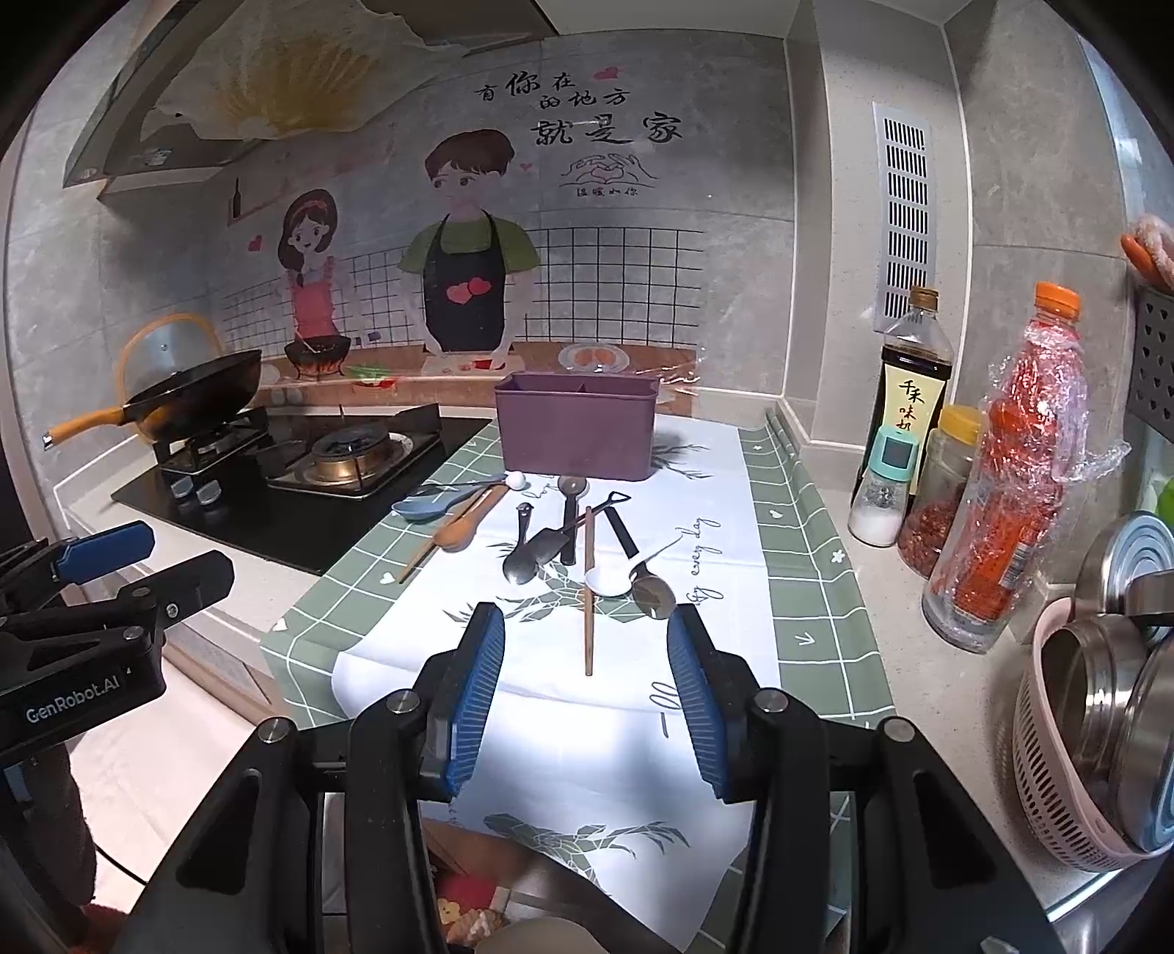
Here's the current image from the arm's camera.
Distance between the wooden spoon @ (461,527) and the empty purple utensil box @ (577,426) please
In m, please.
0.176 metres
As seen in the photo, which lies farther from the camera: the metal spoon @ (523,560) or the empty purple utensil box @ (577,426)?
the empty purple utensil box
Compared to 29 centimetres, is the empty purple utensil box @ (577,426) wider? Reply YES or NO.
NO
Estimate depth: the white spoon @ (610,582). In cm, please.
36.2 centimetres
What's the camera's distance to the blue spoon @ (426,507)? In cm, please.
46.9 centimetres
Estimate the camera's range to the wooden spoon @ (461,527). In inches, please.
16.9 inches
